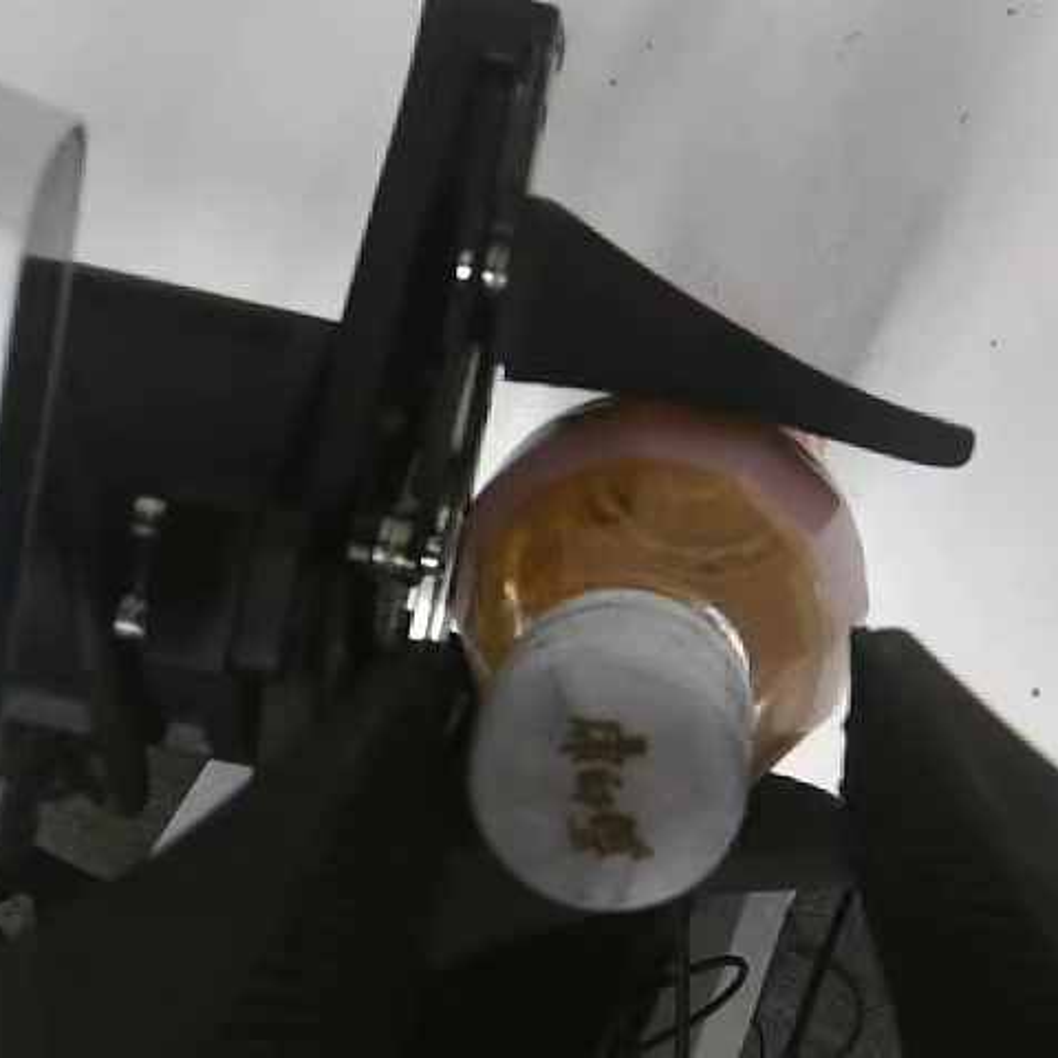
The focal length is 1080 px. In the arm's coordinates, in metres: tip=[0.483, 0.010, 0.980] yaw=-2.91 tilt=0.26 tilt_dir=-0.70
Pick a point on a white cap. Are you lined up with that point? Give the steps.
White cap: pixel (613, 732)
Going straight down, the gripper lands at: (649, 716)
Offset right in the image ≈ -0.002 m
Offset up in the image ≈ 0.005 m
Image right, in the arm's axes = (cos(yaw), sin(yaw)) = (cos(-2.91), sin(-2.91)) = (-0.973, -0.230)
Image up, in the arm's axes = (-sin(yaw), cos(yaw)) = (0.230, -0.973)
Move = offset right · image right + offset up · image up = -0.002 · (-0.973, -0.230) + 0.005 · (0.230, -0.973) = (0.003, -0.004) m
Target = tip + move = (0.483, 0.010) + (0.003, -0.004) = (0.486, 0.006) m
Length of the move = √(0.003² + (-0.004)²) = 0.005 m
Lined up (within 0.02 m)? 0.005 < 0.02, so yes
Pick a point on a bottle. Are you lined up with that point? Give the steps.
Bottle: pixel (662, 567)
Going straight down, the gripper lands at: (649, 716)
Offset right in the image ≈ -0.002 m
Offset up in the image ≈ 0.011 m
Image right, in the arm's axes = (cos(yaw), sin(yaw)) = (cos(-2.91), sin(-2.91)) = (-0.973, -0.230)
Image up, in the arm's axes = (-sin(yaw), cos(yaw)) = (0.230, -0.973)
Move = offset right · image right + offset up · image up = -0.002 · (-0.973, -0.230) + 0.011 · (0.230, -0.973) = (0.004, -0.010) m
Target = tip + move = (0.483, 0.010) + (0.004, -0.010) = (0.487, 0.000) m
Length of the move = √(0.004² + (-0.010)²) = 0.011 m
Lined up (within 0.02 m)? 0.011 < 0.02, so yes
